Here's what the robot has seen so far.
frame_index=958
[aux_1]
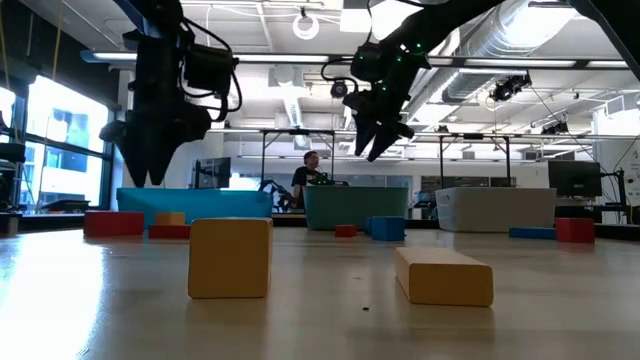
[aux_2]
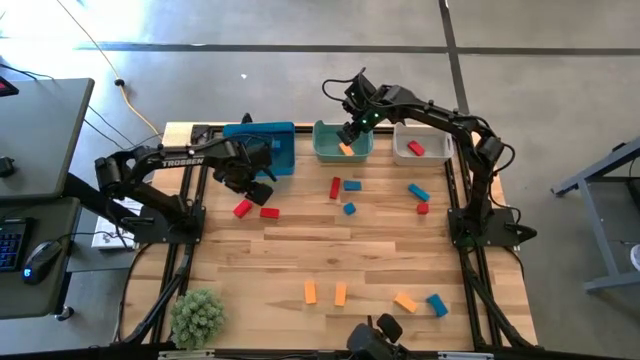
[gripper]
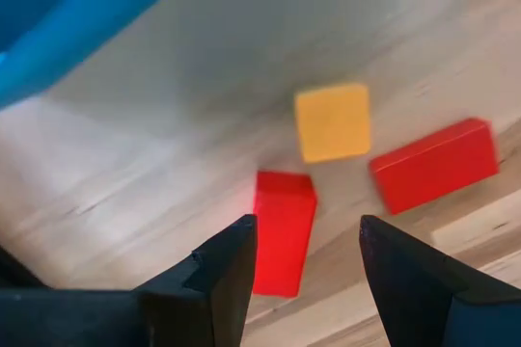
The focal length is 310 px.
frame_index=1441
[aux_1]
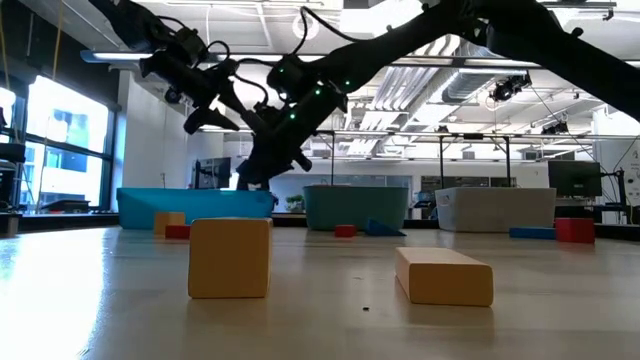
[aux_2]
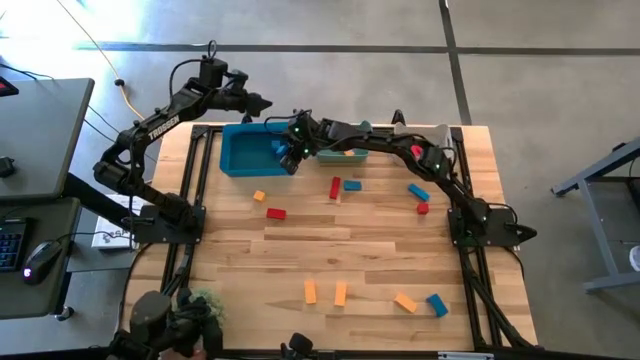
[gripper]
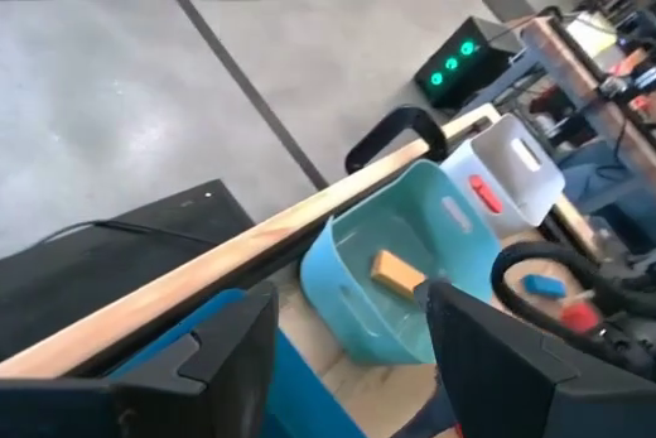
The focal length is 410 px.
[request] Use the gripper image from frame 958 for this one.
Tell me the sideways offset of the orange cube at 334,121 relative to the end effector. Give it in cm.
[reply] 1.0 cm to the right.
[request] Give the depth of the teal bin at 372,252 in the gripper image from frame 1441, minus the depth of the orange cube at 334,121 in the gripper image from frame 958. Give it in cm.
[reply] 30.5 cm.
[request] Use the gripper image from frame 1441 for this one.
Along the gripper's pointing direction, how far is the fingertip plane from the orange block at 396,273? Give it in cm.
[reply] 28.3 cm.
